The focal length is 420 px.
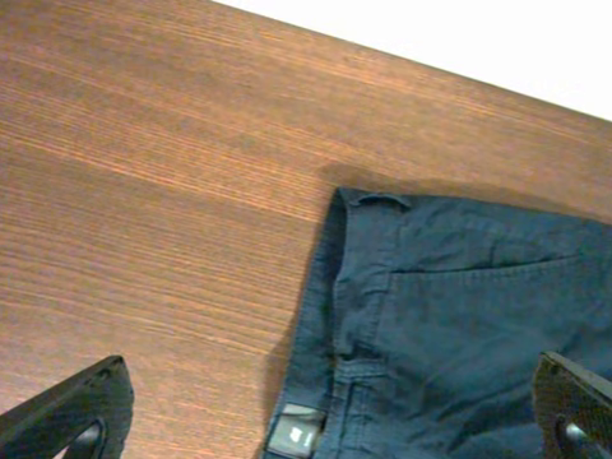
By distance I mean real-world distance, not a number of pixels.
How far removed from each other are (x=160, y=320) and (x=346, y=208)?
0.158 metres

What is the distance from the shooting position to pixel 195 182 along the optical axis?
31.5cm

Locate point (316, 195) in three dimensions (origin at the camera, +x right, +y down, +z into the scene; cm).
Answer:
(0.9, -2.6, 32.1)

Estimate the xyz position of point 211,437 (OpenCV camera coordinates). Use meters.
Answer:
(-0.067, 0.149, 0.299)

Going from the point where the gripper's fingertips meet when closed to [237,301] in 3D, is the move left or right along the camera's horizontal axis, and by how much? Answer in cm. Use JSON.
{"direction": "left", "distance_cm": 5.6}

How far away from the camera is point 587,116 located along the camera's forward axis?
345 mm

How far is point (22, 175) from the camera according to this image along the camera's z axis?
30.6cm

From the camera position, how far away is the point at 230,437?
0.300m

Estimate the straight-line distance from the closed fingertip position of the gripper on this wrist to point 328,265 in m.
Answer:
0.219

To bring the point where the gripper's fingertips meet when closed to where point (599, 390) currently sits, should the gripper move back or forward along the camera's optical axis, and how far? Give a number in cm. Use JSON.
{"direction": "back", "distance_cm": 2.5}

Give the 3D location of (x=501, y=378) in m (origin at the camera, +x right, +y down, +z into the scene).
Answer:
(0.149, 0.113, 0.303)

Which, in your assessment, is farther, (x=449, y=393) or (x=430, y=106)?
(x=430, y=106)

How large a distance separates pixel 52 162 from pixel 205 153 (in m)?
0.107

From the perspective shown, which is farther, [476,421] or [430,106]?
[430,106]

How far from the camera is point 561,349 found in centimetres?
31.1

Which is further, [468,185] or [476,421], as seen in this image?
[468,185]

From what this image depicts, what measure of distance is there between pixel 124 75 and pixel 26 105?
0.233 feet

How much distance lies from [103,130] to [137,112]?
1.06 inches

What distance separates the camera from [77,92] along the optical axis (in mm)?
314

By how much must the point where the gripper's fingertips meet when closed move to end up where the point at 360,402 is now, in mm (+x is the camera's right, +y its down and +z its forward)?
(34, 92, 203)

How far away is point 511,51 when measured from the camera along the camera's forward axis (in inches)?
11.55

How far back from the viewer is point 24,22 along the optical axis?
0.316 metres

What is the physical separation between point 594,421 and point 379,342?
23.9 centimetres

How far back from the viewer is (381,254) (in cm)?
31.2

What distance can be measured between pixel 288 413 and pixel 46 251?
20.7 cm
